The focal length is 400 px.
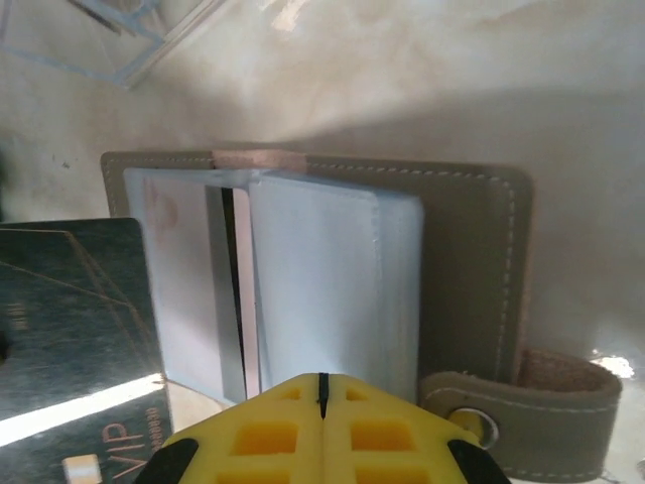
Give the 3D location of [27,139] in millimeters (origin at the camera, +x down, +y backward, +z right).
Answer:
(-54, -200, -150)

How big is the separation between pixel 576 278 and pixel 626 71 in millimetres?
45

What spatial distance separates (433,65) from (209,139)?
0.08 metres

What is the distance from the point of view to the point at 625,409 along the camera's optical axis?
0.314 ft

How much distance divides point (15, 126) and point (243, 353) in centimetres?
17.3

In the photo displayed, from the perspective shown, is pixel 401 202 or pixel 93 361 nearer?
pixel 401 202

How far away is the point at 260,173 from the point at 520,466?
0.10 m

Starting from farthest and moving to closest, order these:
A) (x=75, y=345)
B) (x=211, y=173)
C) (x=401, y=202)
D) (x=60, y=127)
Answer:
(x=60, y=127)
(x=211, y=173)
(x=75, y=345)
(x=401, y=202)

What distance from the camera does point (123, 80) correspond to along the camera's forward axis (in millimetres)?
151

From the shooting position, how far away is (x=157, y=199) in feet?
0.48

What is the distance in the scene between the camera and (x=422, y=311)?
9.5 cm

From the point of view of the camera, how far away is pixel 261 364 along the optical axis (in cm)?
13.8

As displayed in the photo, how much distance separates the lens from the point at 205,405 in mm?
189

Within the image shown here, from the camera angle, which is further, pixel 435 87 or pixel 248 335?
pixel 248 335

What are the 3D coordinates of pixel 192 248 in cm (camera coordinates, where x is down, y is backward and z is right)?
(0.1, -14.5, -4.7)

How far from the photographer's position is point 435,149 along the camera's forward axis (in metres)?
0.10

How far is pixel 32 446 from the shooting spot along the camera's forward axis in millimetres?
108
